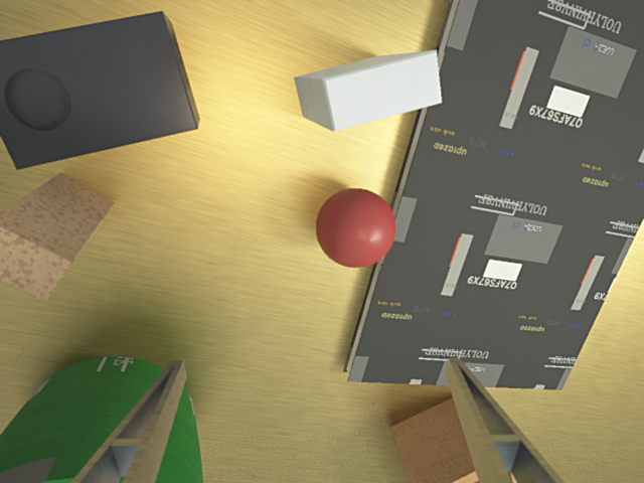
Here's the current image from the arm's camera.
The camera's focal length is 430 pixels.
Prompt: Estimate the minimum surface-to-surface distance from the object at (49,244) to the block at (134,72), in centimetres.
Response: 0.9 cm

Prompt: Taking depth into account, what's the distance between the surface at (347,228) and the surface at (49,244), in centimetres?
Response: 11.5 cm

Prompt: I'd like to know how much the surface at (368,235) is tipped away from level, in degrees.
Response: 8°

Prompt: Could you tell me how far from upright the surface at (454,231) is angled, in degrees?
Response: 90°

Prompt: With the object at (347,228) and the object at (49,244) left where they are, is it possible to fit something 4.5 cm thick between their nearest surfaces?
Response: Yep

